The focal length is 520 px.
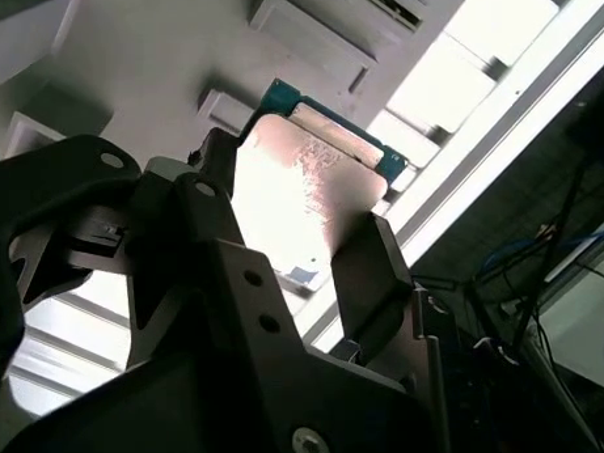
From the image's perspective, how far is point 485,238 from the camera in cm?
133.6

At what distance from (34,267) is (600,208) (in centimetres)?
139.5

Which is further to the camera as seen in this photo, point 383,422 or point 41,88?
point 41,88

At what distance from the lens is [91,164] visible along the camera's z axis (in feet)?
0.332

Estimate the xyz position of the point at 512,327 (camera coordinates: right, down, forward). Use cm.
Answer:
(49.3, 23.8, 125.7)

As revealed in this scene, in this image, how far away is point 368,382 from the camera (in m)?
0.090

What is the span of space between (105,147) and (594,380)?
163.2 centimetres

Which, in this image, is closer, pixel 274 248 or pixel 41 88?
pixel 274 248

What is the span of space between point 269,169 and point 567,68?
18.6 cm

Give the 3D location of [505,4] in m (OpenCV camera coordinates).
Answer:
(0.090, -0.099, 0.237)

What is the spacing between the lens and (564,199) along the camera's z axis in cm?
129.1

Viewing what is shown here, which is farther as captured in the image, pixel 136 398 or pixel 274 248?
pixel 274 248

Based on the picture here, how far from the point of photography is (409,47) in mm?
237

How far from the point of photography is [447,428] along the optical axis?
0.082 metres

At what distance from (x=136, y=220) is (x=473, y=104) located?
0.203m

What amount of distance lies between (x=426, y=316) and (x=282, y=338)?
0.154 ft

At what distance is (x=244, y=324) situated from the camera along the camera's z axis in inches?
3.04

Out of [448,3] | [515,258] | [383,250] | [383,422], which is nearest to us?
[383,422]

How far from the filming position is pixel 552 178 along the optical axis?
1.258 meters

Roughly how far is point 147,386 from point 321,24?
0.615ft

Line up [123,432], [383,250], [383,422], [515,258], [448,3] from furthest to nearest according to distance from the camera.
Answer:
[515,258]
[448,3]
[383,250]
[383,422]
[123,432]

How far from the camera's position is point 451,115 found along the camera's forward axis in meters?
0.264

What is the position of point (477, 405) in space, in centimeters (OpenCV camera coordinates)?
(3.0, 3.1, 9.2)
